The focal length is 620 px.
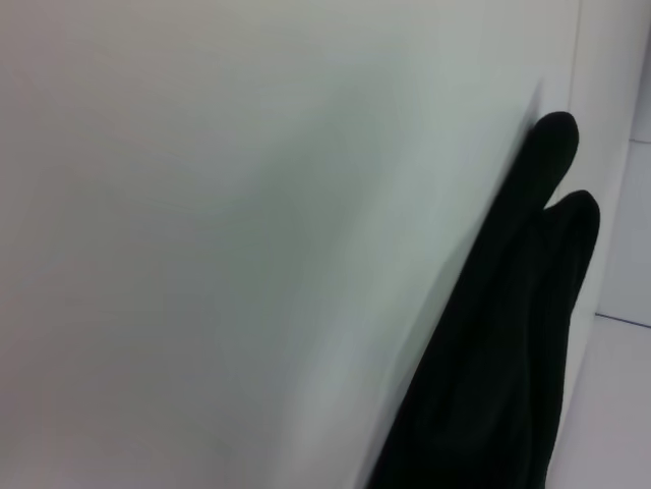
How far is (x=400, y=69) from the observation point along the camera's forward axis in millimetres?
155

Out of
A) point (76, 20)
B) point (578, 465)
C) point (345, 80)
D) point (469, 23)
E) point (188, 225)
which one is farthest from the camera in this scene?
point (578, 465)

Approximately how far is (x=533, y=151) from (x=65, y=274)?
10.13 inches

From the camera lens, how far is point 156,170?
0.087m

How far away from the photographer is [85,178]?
0.077 meters

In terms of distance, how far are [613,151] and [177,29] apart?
742mm

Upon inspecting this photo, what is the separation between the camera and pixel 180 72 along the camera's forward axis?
8.7 cm

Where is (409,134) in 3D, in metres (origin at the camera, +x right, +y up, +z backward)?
(0.025, 0.031, -0.170)

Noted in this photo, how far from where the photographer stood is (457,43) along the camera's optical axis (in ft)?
0.619

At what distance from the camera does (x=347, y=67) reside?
0.427 feet

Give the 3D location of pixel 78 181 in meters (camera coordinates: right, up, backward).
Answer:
(-0.029, 0.008, -0.076)

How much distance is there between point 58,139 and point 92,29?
1.3cm

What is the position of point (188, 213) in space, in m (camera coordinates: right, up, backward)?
(-0.020, 0.005, -0.095)

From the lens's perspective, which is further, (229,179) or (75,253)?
(229,179)

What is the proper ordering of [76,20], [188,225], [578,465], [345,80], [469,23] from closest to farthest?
[76,20]
[188,225]
[345,80]
[469,23]
[578,465]

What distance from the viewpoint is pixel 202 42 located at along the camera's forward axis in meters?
0.090

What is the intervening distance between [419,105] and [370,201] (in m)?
0.035

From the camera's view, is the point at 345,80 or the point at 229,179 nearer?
the point at 229,179

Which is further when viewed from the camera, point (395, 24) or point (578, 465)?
point (578, 465)

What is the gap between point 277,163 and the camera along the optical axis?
114mm

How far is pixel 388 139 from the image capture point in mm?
157

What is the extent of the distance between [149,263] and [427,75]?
11.1 centimetres

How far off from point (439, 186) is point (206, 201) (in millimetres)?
122
